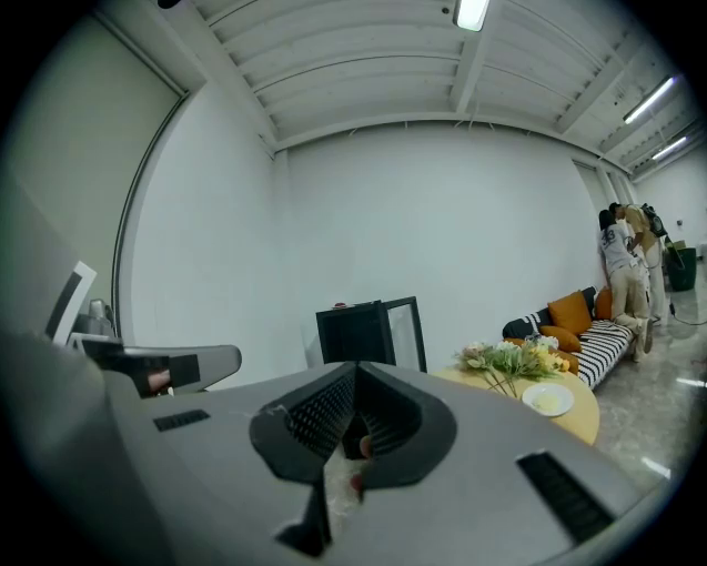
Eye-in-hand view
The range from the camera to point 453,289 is 3.8 feet.
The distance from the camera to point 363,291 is 4.1 feet.
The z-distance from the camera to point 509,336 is 3.2 feet.
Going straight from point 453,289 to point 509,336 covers 2.0 feet.
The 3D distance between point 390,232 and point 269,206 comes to 3.4 feet.
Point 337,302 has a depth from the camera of 4.1 feet.
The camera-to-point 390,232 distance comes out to 4.1 feet.
